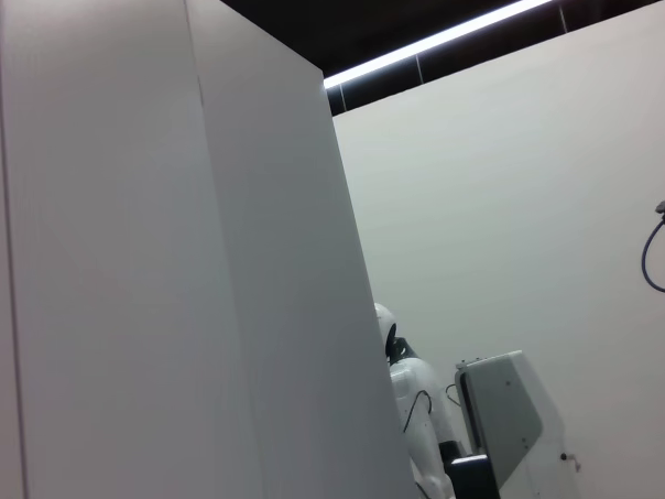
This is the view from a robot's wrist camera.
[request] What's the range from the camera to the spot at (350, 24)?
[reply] 4.827m.
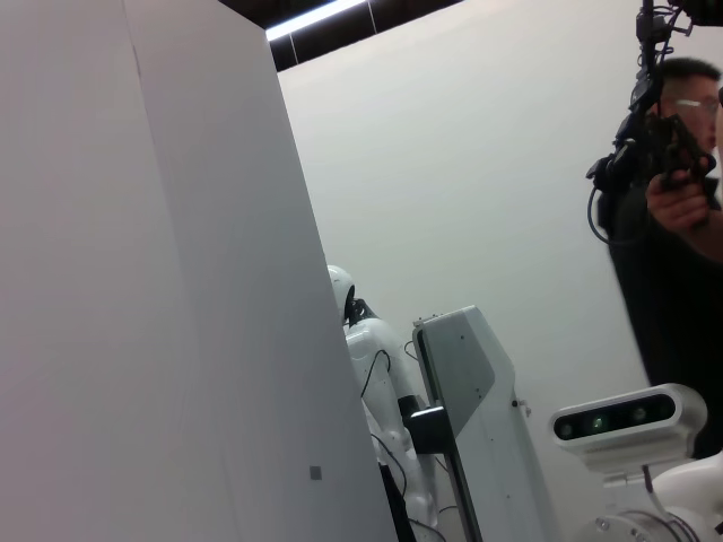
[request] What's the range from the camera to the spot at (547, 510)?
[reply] 2.165m.
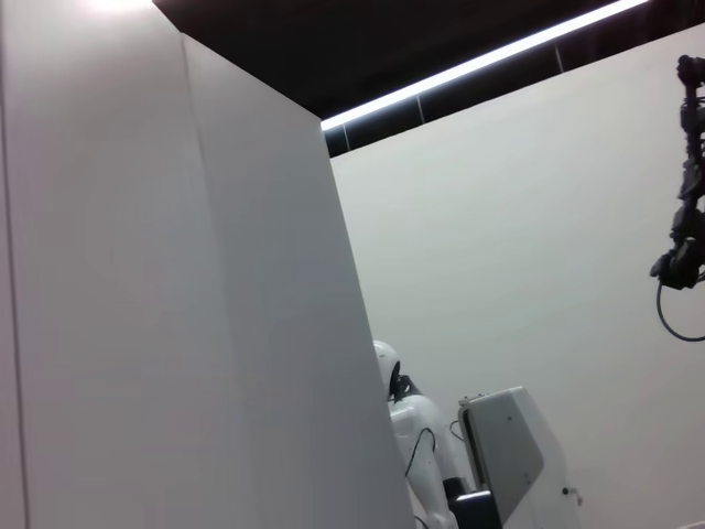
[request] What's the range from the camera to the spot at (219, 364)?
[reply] 0.869m.
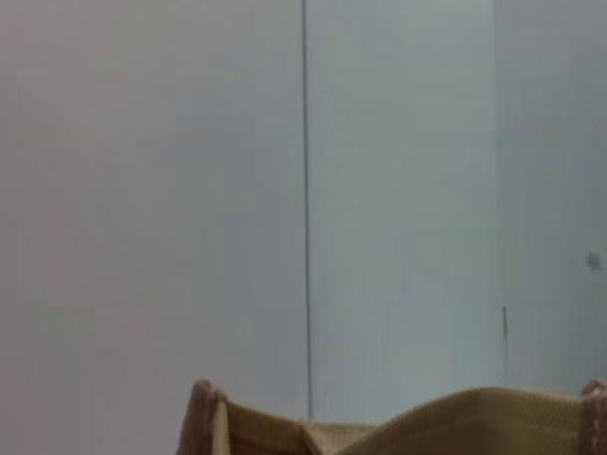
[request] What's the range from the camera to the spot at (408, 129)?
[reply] 0.850m.
